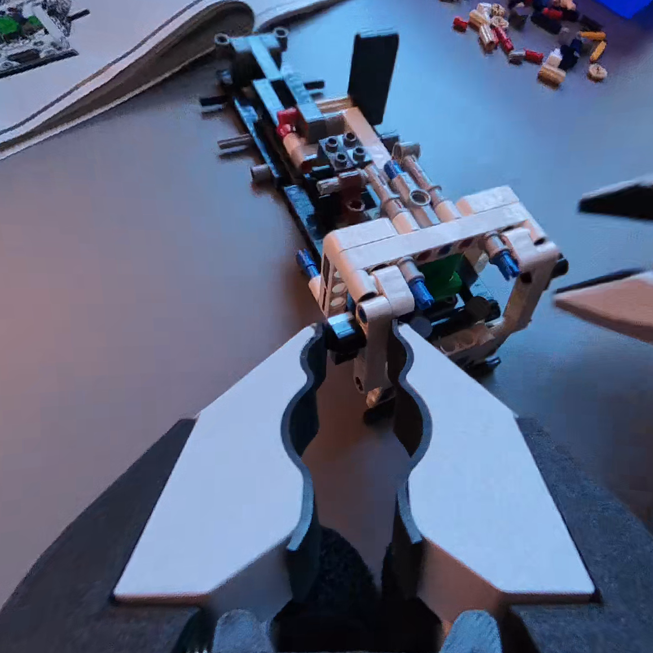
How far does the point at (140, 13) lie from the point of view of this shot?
10.4 in
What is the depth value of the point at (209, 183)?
9.3 in
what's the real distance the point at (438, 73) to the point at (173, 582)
12.6 in
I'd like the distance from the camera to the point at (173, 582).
2.5 in
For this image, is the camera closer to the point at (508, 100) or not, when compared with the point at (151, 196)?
no
